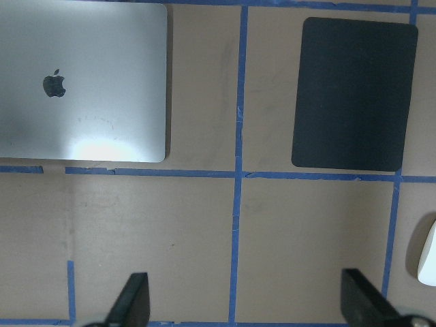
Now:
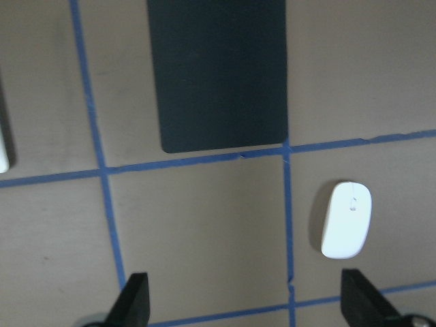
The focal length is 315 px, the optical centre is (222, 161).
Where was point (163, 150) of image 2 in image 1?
[292, 163]
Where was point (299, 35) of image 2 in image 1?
[423, 81]
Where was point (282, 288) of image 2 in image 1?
hidden
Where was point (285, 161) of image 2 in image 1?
[395, 188]
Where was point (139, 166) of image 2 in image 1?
[269, 174]
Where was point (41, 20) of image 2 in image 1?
[216, 44]
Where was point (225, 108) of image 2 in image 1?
[352, 134]
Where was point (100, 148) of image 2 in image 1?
[240, 154]
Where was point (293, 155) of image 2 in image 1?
[403, 184]
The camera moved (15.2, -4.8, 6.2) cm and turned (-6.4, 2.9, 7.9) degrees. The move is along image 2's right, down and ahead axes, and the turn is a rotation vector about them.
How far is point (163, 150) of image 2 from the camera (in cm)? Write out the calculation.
Match in image 1: (292, 163)
Lens distortion: small
With the camera's turn undone = (292, 163) rotated by (6.4, -2.9, -7.9) degrees = (273, 119)
Shift in x = 273 − 163 = 110 px
Pixels from centre = 273 − 222 = 51 px
Depth = (focal length × move right − pixels from centre × move ahead) / shift = (315 × 15.2 − 51 × 6.2) / 110 = (4788 − 316.2) / 110 = 4471.8 / 110 = 40.7 cm
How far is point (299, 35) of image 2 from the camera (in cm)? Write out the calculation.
Match in image 1: (423, 81)
Lens distortion: small
With the camera's turn undone = (423, 81) rotated by (6.4, -2.9, -7.9) degrees = (393, 19)
Shift in x = 393 − 299 = 94 px
Pixels from centre = 393 − 222 = 171 px
Depth = (focal length × move right − pixels from centre × move ahead) / shift = (315 × 15.2 − 171 × 6.2) / 94 = (4788 − 1060.2) / 94 = 3727.8 / 94 = 39.7 cm
